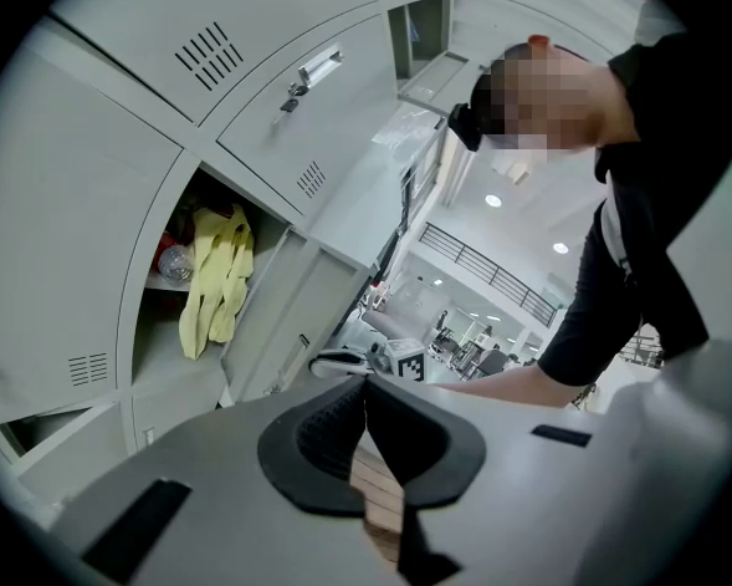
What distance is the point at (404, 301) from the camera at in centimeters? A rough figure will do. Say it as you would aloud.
One hundred sixty-five centimetres
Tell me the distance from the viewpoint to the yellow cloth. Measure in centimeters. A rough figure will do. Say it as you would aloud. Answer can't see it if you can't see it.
Thirty-five centimetres
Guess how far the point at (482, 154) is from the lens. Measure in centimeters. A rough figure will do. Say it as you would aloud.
Three hundred fifty-six centimetres
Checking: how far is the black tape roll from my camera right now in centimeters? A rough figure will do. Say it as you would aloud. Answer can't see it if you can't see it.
can't see it
